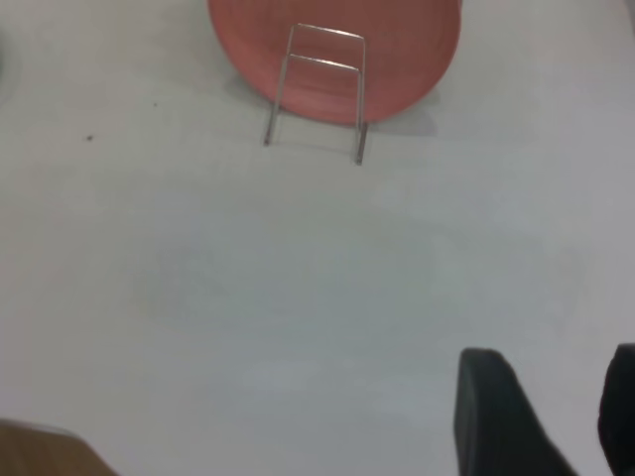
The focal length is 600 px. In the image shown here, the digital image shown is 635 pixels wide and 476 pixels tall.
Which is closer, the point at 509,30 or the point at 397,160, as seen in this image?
the point at 397,160

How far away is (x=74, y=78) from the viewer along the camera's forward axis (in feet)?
1.881

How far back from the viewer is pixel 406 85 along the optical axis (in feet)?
1.744

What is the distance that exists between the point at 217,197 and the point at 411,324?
19.3cm

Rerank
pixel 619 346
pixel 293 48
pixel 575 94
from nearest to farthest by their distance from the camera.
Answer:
pixel 619 346 < pixel 293 48 < pixel 575 94

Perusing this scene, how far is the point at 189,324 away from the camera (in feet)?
1.484

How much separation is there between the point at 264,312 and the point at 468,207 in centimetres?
20.4

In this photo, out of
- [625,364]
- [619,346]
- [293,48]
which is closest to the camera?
[625,364]

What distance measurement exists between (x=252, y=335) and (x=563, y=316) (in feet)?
0.801

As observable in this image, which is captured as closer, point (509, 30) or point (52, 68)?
point (52, 68)

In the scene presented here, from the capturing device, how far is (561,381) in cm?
45.1

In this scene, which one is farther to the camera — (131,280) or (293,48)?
(293,48)

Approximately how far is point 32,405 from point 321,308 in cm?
21.3

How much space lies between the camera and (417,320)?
46.8 cm

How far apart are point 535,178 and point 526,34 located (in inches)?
7.74

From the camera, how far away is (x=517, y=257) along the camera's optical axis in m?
0.506

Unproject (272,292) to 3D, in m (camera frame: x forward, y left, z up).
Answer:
(0.471, 0.031, -0.038)

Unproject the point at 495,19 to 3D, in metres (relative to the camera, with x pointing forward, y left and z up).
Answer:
(0.663, -0.200, 0.244)

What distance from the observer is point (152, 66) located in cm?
58.8

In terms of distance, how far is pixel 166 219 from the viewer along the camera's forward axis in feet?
1.638

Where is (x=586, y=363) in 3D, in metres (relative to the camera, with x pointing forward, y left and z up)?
(0.460, -0.207, -0.091)

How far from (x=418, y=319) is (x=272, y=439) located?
0.143 metres

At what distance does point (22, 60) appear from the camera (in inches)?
22.83
